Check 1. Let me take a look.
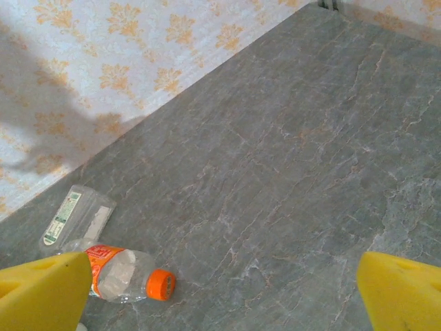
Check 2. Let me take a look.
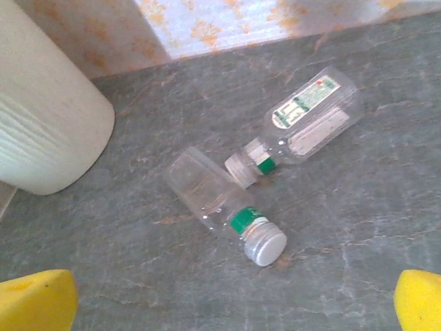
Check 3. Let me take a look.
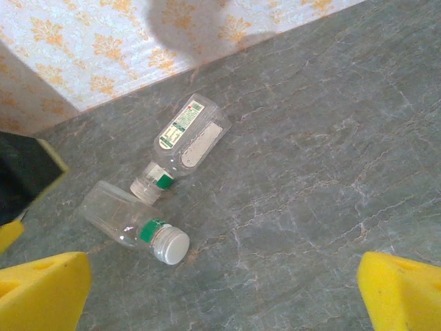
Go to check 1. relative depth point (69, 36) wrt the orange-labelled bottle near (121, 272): 11 centimetres.
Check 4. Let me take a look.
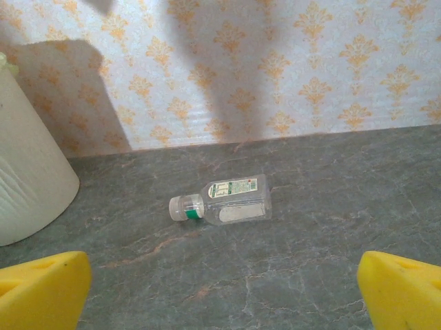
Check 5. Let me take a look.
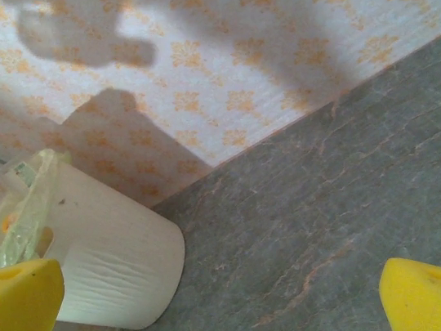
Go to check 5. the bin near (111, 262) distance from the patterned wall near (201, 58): 35 centimetres.
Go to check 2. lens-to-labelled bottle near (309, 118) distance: 33 centimetres.
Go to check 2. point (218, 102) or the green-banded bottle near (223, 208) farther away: Point (218, 102).
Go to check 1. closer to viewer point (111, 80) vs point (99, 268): Point (99, 268).
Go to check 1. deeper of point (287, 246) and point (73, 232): Point (73, 232).
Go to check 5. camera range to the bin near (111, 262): 51 centimetres.
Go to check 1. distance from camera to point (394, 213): 26 centimetres.
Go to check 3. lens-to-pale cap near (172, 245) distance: 30 centimetres.
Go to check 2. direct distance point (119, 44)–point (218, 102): 27 centimetres.
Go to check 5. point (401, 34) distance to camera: 44 centimetres.
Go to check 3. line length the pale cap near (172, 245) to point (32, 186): 16 centimetres.
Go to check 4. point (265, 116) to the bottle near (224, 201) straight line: 24 centimetres.
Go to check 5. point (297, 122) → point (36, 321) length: 53 centimetres.
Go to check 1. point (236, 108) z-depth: 44 centimetres.
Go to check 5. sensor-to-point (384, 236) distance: 37 centimetres.
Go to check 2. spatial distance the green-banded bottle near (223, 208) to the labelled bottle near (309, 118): 13 centimetres.
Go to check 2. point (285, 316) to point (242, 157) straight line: 17 centimetres.
